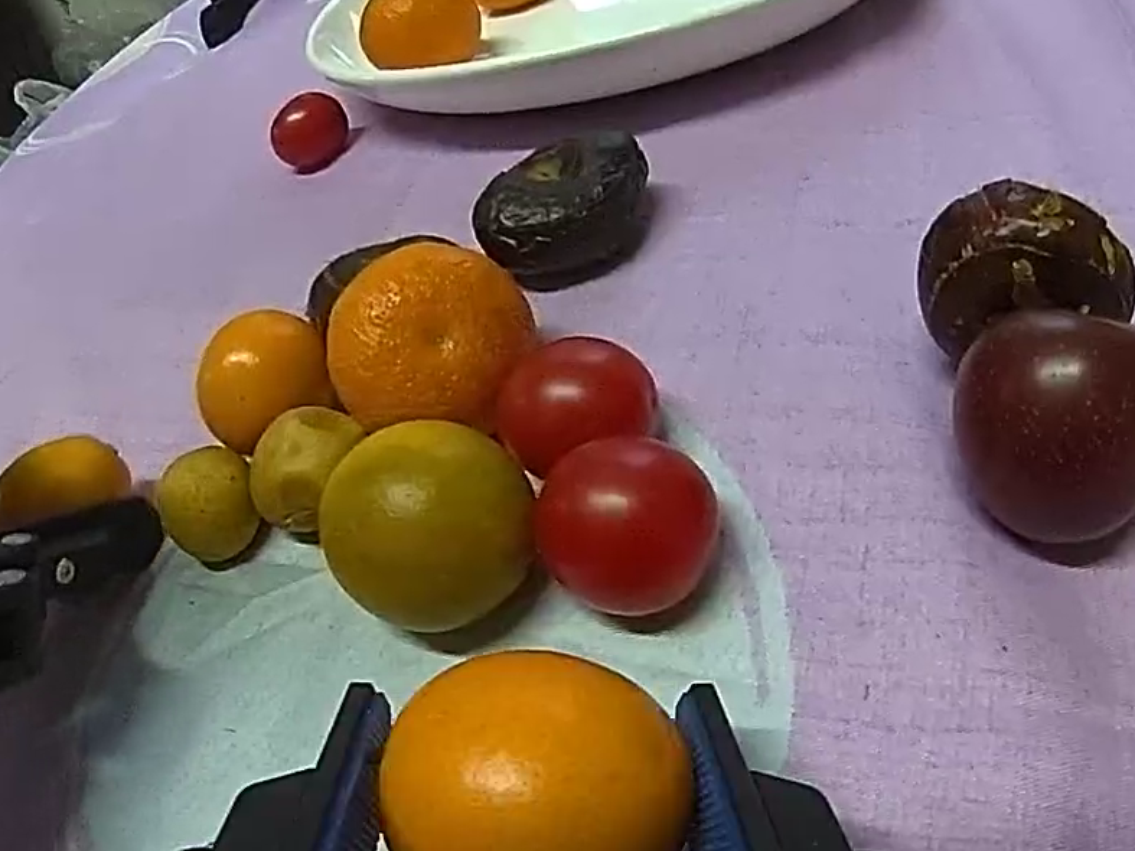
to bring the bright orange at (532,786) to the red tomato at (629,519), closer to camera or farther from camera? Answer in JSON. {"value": "farther"}
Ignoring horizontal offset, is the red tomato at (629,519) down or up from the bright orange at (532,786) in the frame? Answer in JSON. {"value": "up"}
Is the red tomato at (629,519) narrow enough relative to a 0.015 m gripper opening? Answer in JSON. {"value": false}
